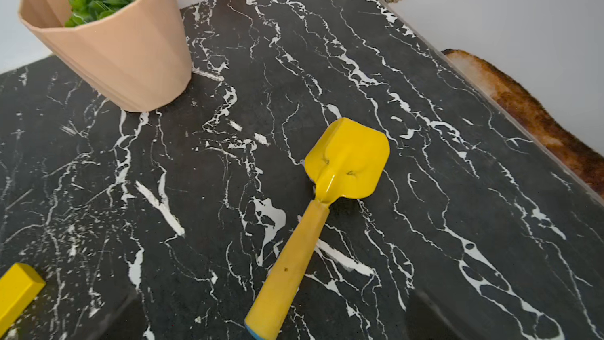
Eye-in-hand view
Q: To aim at the tan pot at (117, 59), where should the TCP go, across and up or down?
A: Move 14.8cm left and 4.3cm up to align with the tan pot at (117, 59).
Q: What is the current distance between the fingertips and the toy shovel at (300, 249)?
A: 11.6cm in a straight line.
Q: Tell me the along-axis distance from the gripper's tips to the tan pot at (117, 59).
A: Still 19.3cm.
